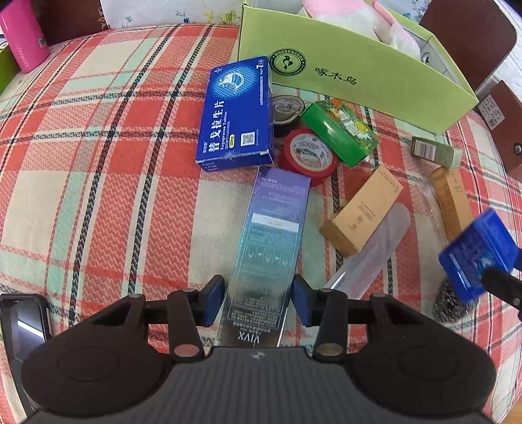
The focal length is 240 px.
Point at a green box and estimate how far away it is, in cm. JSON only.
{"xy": [312, 55], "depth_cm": 18.0}
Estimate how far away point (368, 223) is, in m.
0.167
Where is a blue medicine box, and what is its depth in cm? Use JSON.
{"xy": [236, 131], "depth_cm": 16.8}
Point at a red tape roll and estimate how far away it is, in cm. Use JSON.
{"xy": [305, 155], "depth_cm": 18.4}
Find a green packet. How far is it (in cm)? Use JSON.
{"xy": [336, 124], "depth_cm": 17.2}
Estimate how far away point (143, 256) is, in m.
0.161
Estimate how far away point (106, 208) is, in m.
0.166
